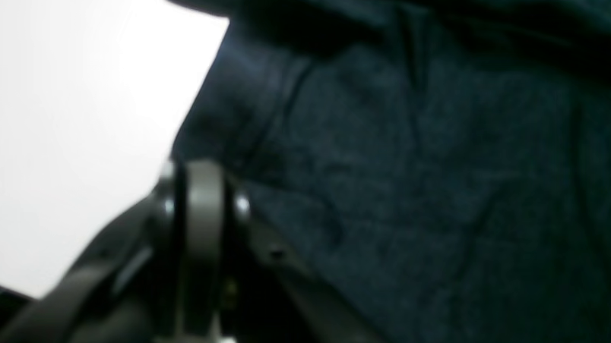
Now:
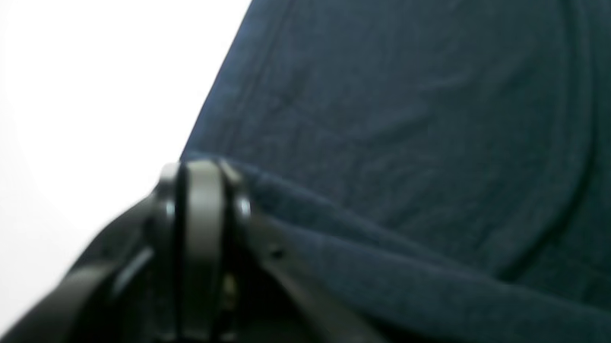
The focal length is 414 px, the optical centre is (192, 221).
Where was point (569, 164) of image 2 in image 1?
out of view
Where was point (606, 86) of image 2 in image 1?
out of view
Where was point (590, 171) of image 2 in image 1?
out of view
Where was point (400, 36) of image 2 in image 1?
out of view
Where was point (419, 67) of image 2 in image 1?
out of view
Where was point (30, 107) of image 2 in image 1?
out of view
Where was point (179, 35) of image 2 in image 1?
out of view
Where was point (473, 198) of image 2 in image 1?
out of view
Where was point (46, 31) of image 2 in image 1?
out of view
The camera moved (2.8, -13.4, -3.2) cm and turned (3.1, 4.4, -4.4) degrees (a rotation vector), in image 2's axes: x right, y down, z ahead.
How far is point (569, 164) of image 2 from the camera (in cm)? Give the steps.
In image 1: out of view, so can't triangulate
Depth by eye ≈ 22.3 cm
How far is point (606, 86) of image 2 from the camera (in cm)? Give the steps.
In image 1: out of view, so can't triangulate
Depth by eye ≈ 23.8 cm
